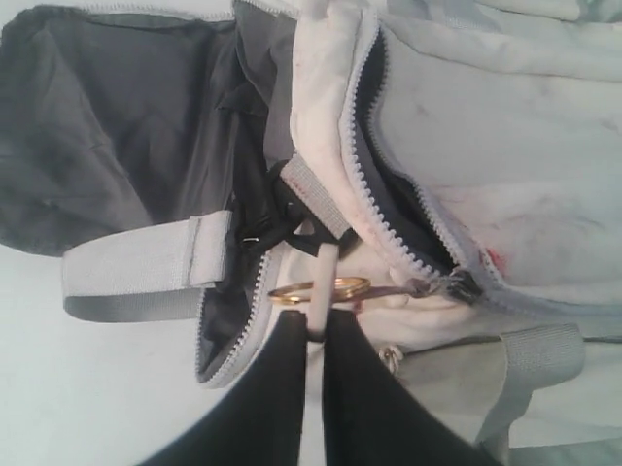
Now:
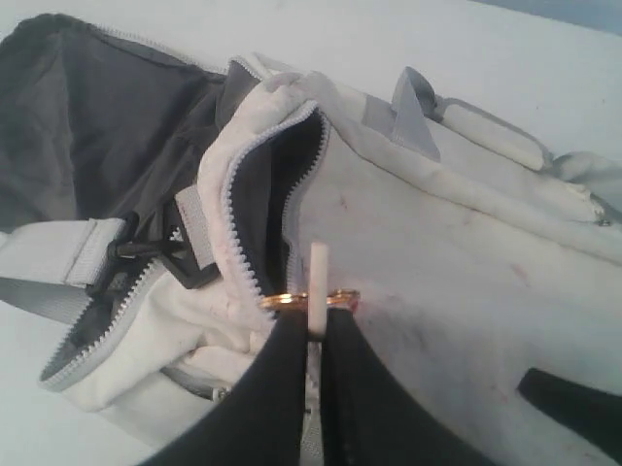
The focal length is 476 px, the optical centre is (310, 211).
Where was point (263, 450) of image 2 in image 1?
on the gripper
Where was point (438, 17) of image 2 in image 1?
out of view
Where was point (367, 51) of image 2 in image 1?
out of view
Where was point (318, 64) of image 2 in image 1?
out of view
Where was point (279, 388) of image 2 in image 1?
on the gripper
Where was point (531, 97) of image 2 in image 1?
out of view
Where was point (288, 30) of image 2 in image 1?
out of view
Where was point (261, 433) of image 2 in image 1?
on the gripper
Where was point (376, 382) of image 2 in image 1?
on the gripper
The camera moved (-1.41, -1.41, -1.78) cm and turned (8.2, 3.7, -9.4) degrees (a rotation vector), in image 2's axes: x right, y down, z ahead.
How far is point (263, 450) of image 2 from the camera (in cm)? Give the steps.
In image 1: it moves with the camera, so can't triangulate
Depth: about 6.2 cm
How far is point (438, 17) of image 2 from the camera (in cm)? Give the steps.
In image 1: out of view, so can't triangulate
Depth: about 54.2 cm
